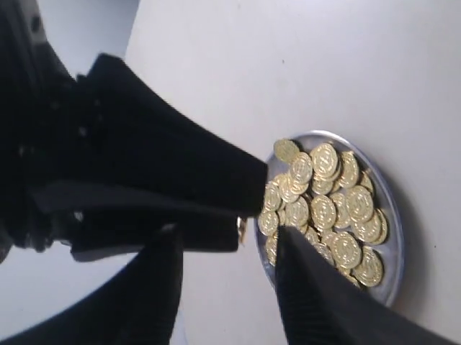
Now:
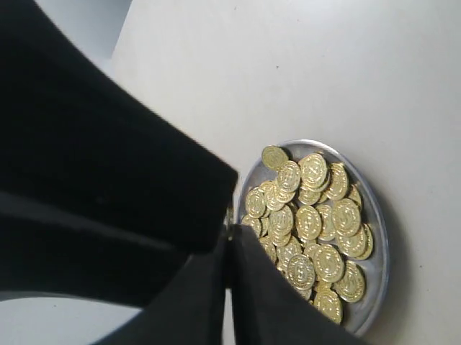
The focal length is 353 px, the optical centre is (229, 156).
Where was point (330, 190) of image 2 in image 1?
[342, 178]
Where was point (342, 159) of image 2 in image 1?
[352, 147]
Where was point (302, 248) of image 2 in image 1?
[320, 237]
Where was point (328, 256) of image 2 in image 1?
[345, 243]
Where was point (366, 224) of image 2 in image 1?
[379, 209]
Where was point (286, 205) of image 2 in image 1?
[300, 196]
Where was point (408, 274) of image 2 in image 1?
[424, 255]
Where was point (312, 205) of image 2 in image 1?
[326, 194]
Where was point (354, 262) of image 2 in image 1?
[370, 247]
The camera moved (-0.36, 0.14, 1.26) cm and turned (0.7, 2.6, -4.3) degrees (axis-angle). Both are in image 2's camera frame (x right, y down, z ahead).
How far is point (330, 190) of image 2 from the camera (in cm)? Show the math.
Match in image 1: (342, 178)
Lens distortion: small
Without the rotation = (342, 178) rotated by (-0.7, -2.6, 4.3) degrees = (323, 190)
Parallax in x = 323 − 330 = -7 px, too small to triangulate
Estimated depth ≈ 34.0 cm
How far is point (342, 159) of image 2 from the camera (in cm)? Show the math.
Match in image 1: (352, 147)
Lens distortion: small
Without the rotation = (352, 147) rotated by (-0.7, -2.6, 4.3) degrees = (334, 160)
Parallax in x = 334 − 342 = -8 px, too small to triangulate
Estimated depth ≈ 31.9 cm
